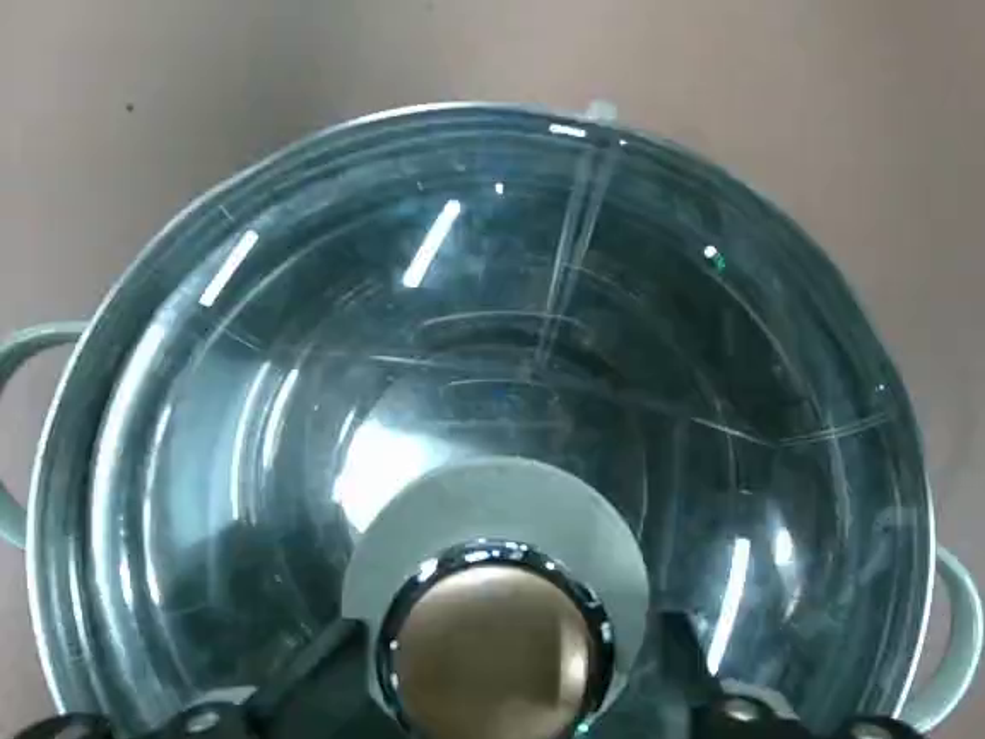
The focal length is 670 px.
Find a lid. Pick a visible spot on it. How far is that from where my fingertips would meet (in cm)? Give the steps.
Where the fingertips would meet: at (515, 635), depth ≈ 15.6 cm
Lid: at (431, 291), depth ≈ 21.4 cm
Forward = object depth - fingertip depth = 21.4 - 15.6 = 5.8 cm
Right of the fingertips ≈ -3.0 cm
Down from the fingertips ≈ -9.2 cm
Straight-line distance = sqrt(forward^2 + right^2 + down^2) = sqrt(5.8^2 + (-3.0)^2 + (-9.2)^2) = 11.3 cm
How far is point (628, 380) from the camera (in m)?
0.235
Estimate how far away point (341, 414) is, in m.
0.224
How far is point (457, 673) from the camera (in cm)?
12.5
